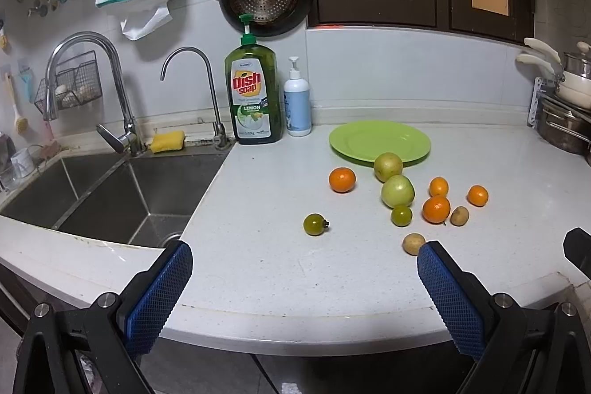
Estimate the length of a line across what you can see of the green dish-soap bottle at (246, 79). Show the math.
Real size ≈ 11.0 cm
Opposite edges: (227, 81), (277, 76)
Size in the image = √((277 - 227)² + (81 - 76)²) = 50 px
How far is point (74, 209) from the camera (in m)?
0.449
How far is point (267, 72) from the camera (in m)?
0.554
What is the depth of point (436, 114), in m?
0.687
